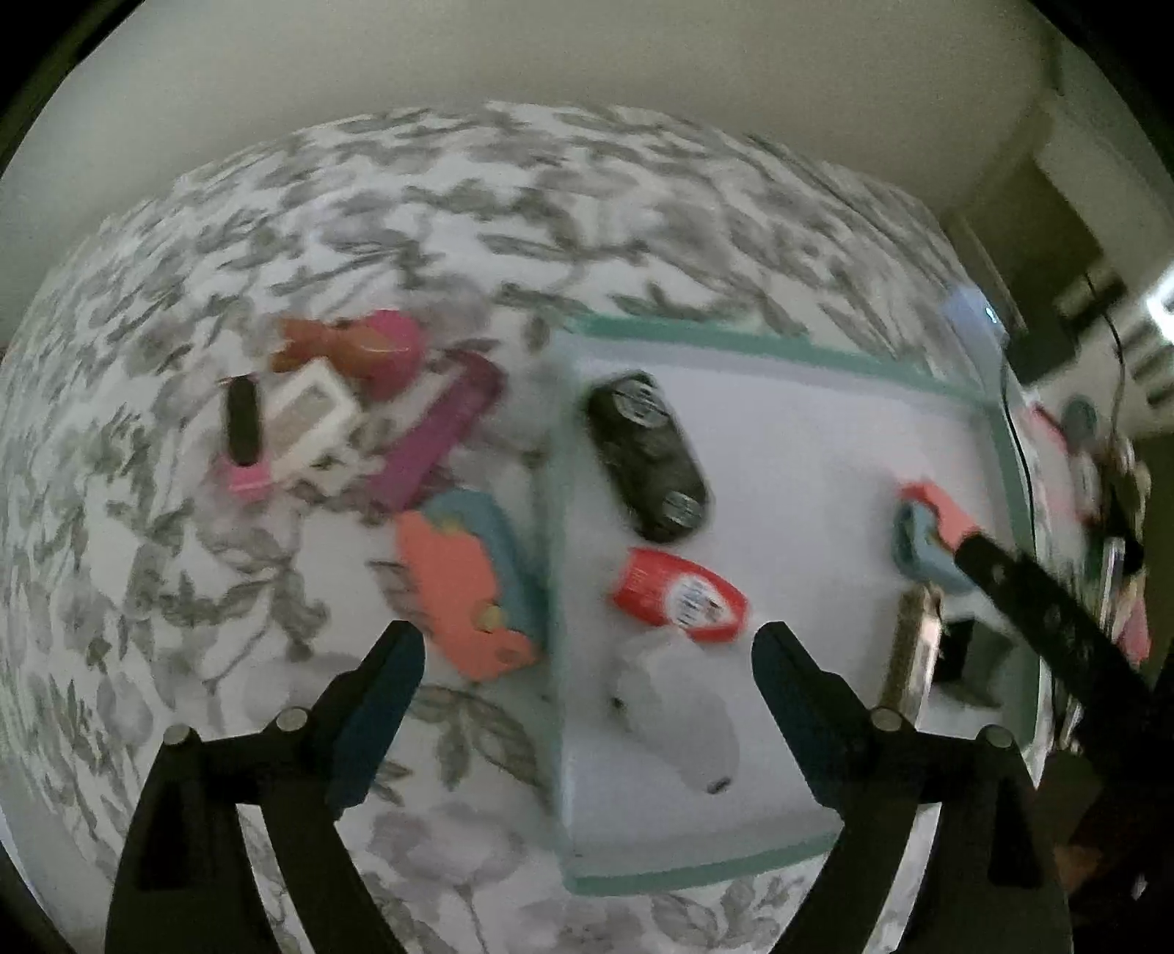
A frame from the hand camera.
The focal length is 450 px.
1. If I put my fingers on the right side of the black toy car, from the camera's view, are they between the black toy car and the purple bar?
no
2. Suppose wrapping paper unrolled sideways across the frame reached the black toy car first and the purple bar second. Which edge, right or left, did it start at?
right
